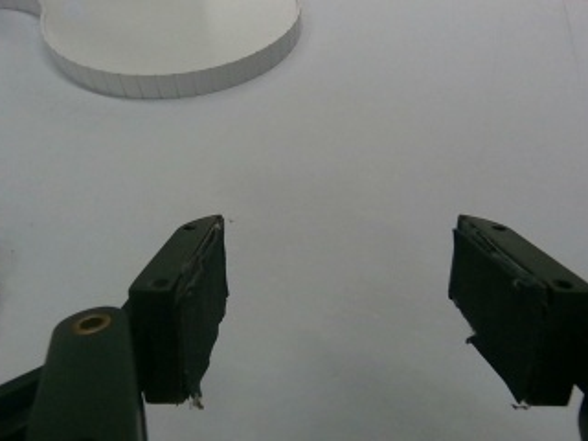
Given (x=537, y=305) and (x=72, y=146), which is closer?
(x=537, y=305)

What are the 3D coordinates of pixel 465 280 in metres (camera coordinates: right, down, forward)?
(0.039, 0.014, 0.089)

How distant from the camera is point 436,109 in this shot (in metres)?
0.224

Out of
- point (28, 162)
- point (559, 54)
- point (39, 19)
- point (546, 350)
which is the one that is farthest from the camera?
point (39, 19)

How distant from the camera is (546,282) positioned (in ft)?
0.219

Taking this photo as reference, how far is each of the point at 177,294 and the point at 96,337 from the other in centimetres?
1.4

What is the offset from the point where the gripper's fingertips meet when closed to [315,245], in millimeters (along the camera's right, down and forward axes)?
(-3, 4, 60)

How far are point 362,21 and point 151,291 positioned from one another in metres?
0.271

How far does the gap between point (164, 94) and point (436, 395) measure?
202 millimetres

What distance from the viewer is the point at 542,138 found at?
211mm

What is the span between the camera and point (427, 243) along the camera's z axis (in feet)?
0.566

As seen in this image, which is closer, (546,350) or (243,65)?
(546,350)

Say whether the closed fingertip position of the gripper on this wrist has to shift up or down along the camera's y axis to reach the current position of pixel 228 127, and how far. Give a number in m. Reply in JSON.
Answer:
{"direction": "up", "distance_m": 0.056}

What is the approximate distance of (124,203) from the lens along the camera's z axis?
0.186 metres

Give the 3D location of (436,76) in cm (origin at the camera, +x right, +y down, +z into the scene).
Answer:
(8.8, -8.9, 24.3)

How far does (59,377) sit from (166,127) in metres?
0.178

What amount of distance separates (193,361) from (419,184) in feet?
0.486

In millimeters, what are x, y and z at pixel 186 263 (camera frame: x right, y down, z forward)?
(-21, 8, 77)

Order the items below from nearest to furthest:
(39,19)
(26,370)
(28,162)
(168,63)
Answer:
(26,370) < (28,162) < (168,63) < (39,19)

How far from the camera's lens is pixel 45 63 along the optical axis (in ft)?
0.819

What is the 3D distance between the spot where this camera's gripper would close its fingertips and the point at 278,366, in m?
0.057

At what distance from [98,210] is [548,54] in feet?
0.942

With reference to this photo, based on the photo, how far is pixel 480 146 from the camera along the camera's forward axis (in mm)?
207

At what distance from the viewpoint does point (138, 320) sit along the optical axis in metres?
0.070

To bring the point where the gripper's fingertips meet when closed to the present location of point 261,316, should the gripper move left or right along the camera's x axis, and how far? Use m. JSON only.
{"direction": "left", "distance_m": 0.024}

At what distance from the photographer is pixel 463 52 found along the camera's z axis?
0.258 meters

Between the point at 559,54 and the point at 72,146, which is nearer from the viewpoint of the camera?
the point at 72,146
